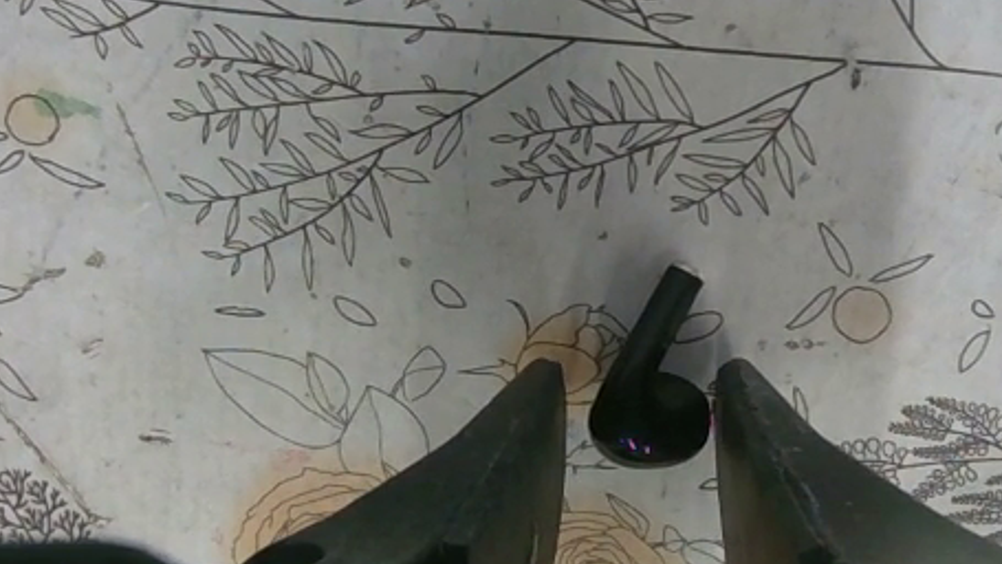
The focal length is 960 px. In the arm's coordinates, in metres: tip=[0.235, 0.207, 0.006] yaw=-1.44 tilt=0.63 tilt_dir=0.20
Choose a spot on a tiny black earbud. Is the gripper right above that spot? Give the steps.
Tiny black earbud: at (650, 413)
Spot straight below the gripper: (638, 381)
Offset right in the picture ≈ 0.001 m
Offset up in the picture ≈ -0.004 m
Picture right, in the arm's axes = (cos(yaw), sin(yaw)) = (cos(-1.44), sin(-1.44)) = (0.130, -0.991)
Picture up, in the arm's axes = (-sin(yaw), cos(yaw)) = (0.991, 0.130)
Move = offset right × picture right + offset up × picture up = 0.001 × (0.130, -0.991) + (-0.004) × (0.991, 0.130) = (-0.004, -0.002) m
Goal = tip + move = (0.235, 0.207) + (-0.004, -0.002) = (0.231, 0.205) m
Length of the move = √((-0.004)² + (-0.002)²) = 0.004 m
Lined up (within 0.02 m)? 0.004 < 0.02, so yes
